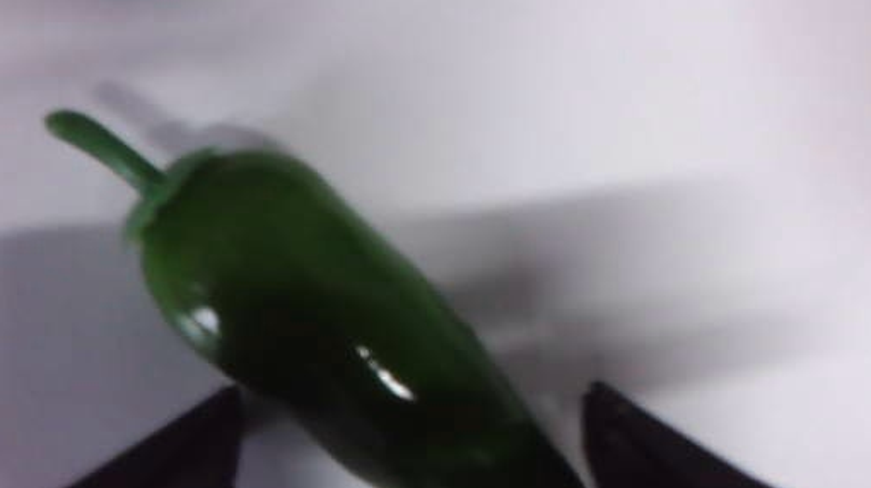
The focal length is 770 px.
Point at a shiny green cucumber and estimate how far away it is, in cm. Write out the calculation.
Pixel: (350, 359)
Edges: (304, 426), (435, 290)
Size in the image = sqrt((435 - 304)**2 + (426 - 290)**2) = 189 px
Physical size ~ 3.0 cm
Depth = focal length * physical size / size in the image = 770 * 3.0 / 189 = 12.2 cm
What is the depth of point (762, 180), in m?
0.168
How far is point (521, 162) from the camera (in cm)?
15.8
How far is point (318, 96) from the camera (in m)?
0.151
